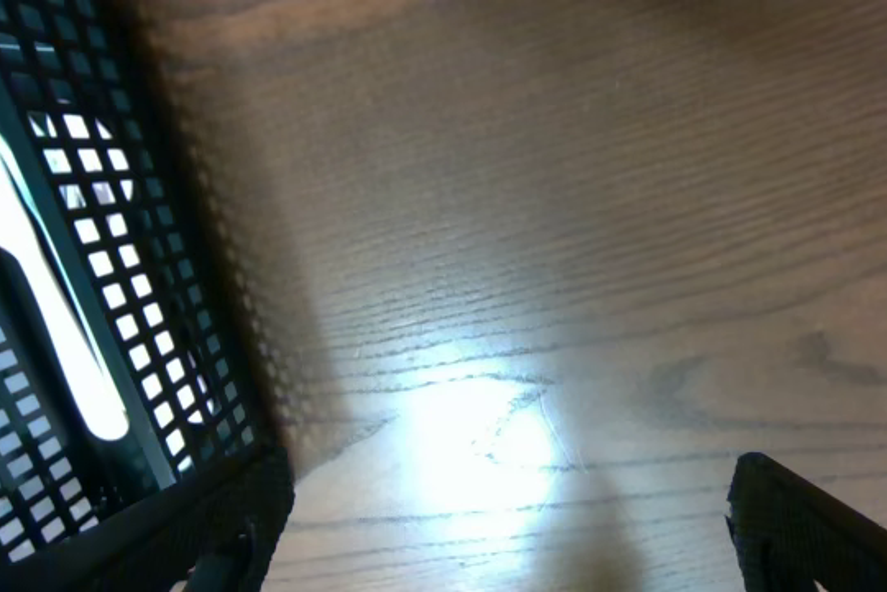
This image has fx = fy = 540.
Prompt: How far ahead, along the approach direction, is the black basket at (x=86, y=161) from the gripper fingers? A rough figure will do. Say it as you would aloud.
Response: twelve centimetres

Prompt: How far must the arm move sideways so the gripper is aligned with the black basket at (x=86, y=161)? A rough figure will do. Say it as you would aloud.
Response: fifteen centimetres to the left

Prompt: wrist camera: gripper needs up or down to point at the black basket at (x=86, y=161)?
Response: up

